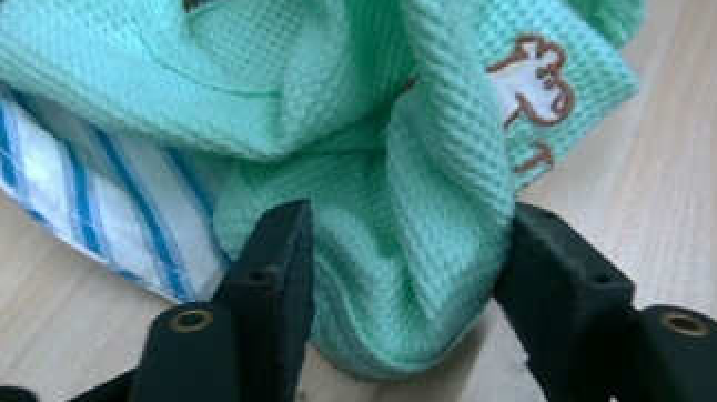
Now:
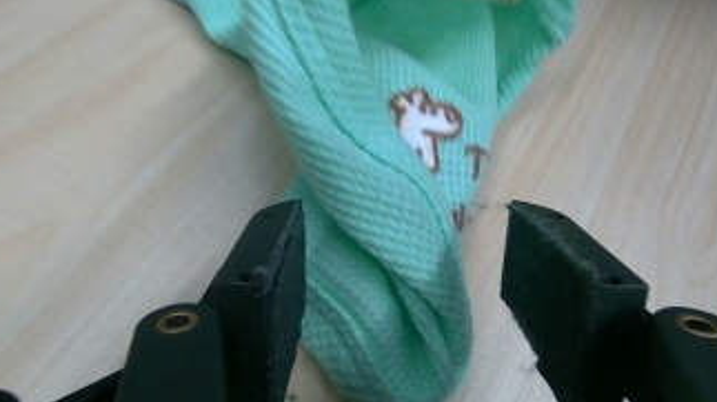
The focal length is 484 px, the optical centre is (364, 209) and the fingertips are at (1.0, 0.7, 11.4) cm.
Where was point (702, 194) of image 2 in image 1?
out of view
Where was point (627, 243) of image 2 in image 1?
[677, 156]
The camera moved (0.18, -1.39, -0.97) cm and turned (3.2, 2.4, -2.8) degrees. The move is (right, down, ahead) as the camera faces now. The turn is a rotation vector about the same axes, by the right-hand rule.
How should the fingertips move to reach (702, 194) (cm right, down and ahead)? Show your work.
In image 1: out of view, so can't triangulate
Estimated depth ≈ 16.8 cm
Right of the camera ≈ 11.9 cm
Down from the camera ≈ -0.5 cm
From the fingertips = (right, down, depth) - fingertips = (11.9, -0.5, 16.8) - (1.0, 0.7, 11.4) = (10.9, -1.2, 5.4) cm
If I closed now, would that point be between the fingertips? no
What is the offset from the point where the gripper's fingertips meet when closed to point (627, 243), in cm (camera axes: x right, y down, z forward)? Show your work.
In image 1: (677, 156)
Lens distortion: small
Without the rotation = (677, 156) rotated by (-3.2, -2.4, 2.8) degrees = (649, 199)
Disparity in y = 199 - 243 = -44 px
Pixels from centre = 199 - 209 = -10 px
Depth = (focal length * move down - pixels from centre * move ahead) / disparity = (484 * (-1.39) - (-10) * (-0.97)) / (-44) = (-672.76 - 9.7) / (-44) = -682.46 / (-44) = 15.5 cm
Right of the camera = (x - centre x) * depth / focal length = (627 - 364) * 15.5 / 484 = 8.4 cm
Down from the camera = (y - centre y) * depth / focal length = (243 - 209) * 15.5 / 484 = 1.1 cm
From the fingertips = (right, down, depth) - fingertips = (8.4, 1.1, 15.5) - (1.0, 0.7, 11.4) = (7.4, 0.4, 4.1) cm
If I closed now, would that point be between the fingertips? no
